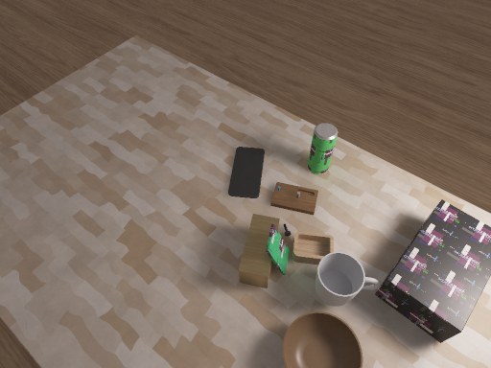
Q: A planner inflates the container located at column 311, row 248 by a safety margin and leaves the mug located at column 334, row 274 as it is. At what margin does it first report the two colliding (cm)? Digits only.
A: 0.7
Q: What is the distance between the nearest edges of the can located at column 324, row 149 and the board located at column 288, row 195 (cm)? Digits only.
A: 5.2
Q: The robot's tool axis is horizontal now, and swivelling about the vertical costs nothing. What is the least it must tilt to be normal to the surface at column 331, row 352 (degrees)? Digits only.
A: 87
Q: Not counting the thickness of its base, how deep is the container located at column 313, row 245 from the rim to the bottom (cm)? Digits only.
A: 2.3
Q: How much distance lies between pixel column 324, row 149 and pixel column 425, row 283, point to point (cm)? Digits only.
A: 34.0
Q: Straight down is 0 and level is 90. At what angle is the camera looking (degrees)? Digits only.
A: 36
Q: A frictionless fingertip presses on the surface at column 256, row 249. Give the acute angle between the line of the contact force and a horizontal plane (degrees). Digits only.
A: 90
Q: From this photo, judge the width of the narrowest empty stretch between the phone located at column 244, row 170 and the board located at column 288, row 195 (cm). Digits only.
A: 3.3
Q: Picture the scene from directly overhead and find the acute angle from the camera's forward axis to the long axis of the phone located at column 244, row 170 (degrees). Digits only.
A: 9
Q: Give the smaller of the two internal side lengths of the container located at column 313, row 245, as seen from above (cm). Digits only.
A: 4.5
